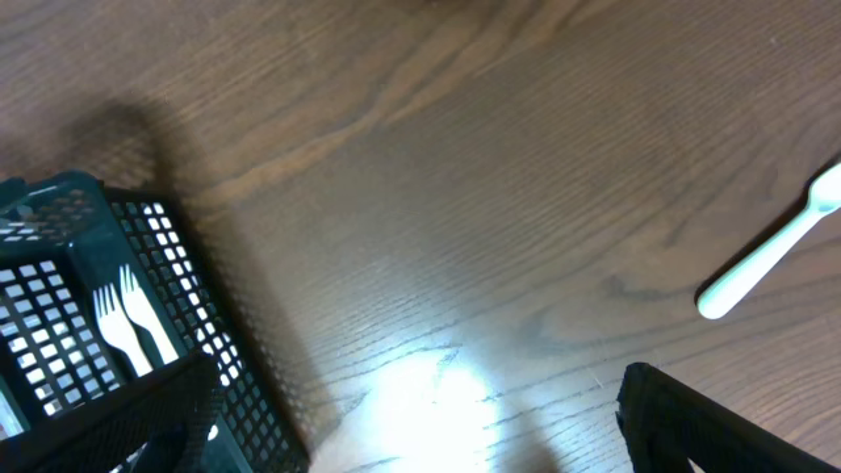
Q: A point further along the ray from the white spoon at (733, 284) past the fork at (114, 326) lies on which side of the fork at (114, 326), right or left?
A. right B. left
A: B
Q: Select false or true: the fork at (114, 326) is to the left of the white spoon at (733, 284).
A. false B. true
A: B
